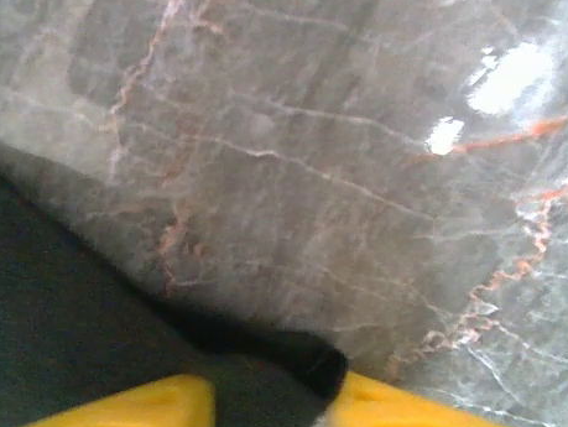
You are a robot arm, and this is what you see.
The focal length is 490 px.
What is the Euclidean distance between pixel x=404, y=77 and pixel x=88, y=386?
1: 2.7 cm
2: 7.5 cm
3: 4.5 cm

2

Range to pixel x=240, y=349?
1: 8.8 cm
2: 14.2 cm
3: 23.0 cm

1

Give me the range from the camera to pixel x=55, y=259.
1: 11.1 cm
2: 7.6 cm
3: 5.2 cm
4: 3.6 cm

2

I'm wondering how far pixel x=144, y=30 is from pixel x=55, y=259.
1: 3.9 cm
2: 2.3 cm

1

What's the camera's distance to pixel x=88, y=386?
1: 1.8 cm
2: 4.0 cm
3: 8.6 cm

3

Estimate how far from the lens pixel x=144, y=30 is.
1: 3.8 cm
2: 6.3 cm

2

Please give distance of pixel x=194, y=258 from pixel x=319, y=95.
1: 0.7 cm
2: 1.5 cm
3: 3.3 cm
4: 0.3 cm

3

